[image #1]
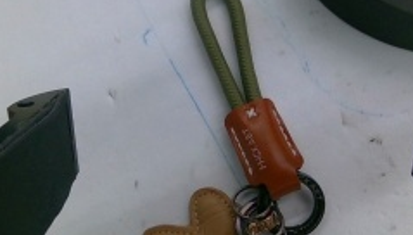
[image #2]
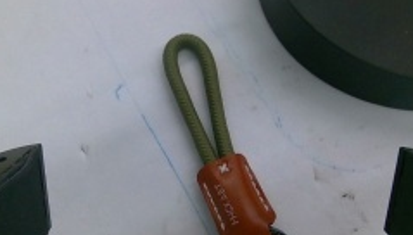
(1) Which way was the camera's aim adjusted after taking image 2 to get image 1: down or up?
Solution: down
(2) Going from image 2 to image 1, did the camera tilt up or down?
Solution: down
